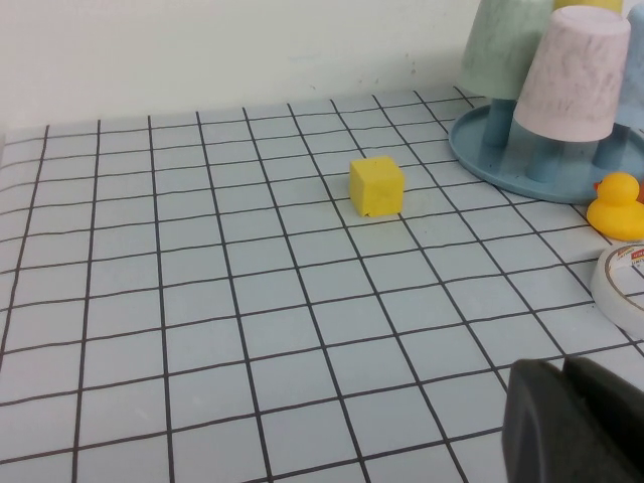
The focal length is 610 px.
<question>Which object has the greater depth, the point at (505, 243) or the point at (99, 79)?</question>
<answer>The point at (99, 79).</answer>
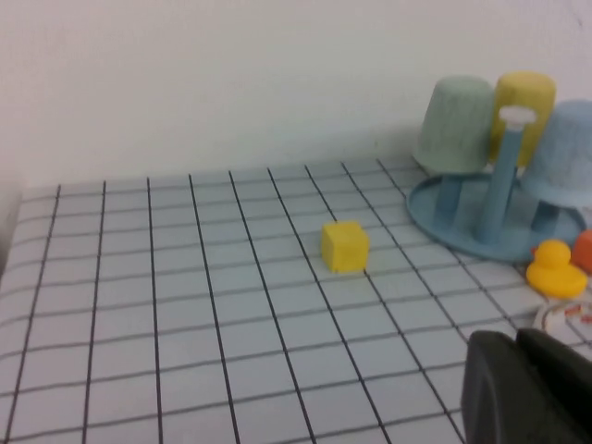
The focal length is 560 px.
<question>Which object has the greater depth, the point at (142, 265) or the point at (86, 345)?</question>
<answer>The point at (142, 265).</answer>
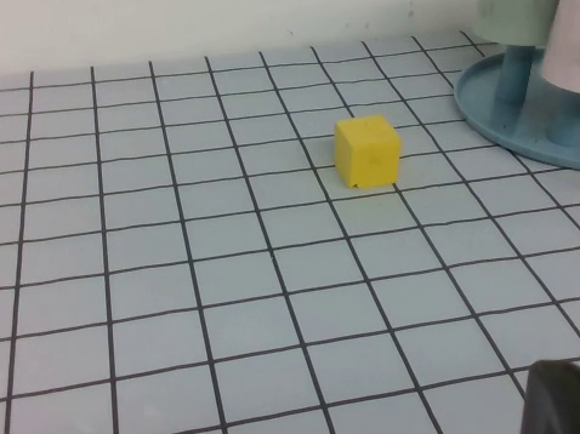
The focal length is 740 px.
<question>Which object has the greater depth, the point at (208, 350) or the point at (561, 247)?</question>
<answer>The point at (561, 247).</answer>
